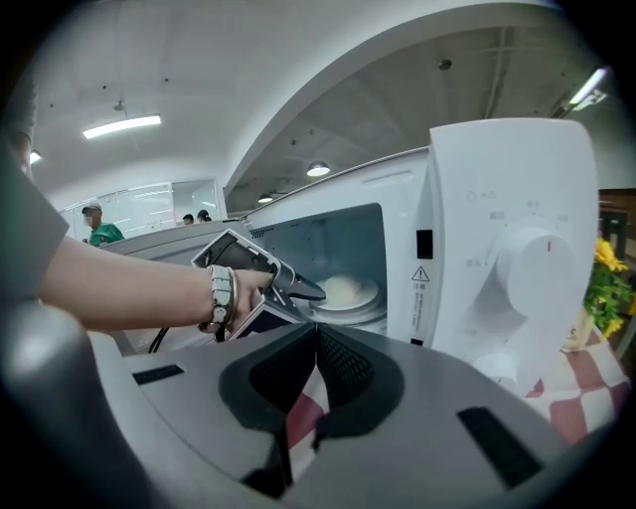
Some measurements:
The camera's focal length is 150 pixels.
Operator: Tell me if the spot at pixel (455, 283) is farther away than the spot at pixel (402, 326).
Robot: no
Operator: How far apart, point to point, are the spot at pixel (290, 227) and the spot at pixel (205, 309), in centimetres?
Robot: 29.8cm
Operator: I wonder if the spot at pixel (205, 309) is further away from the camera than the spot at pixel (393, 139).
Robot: no
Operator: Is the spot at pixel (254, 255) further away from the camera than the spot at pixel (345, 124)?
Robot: no
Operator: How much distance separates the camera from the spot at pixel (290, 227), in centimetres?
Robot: 38.4cm
